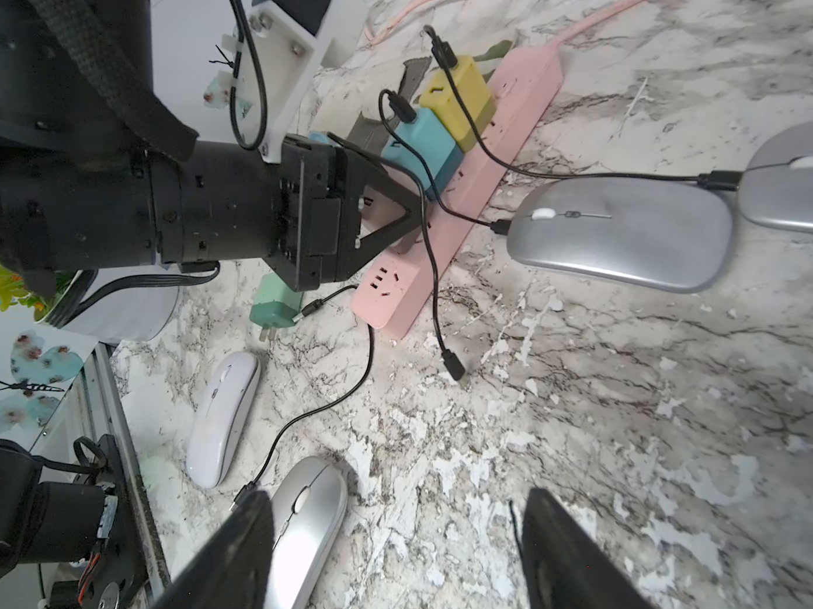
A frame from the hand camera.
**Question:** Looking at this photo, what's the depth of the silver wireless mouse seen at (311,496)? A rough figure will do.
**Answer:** About 10 inches

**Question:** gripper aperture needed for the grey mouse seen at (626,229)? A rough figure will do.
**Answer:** About 2 inches

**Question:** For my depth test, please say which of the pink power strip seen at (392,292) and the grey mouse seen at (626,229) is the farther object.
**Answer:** The pink power strip

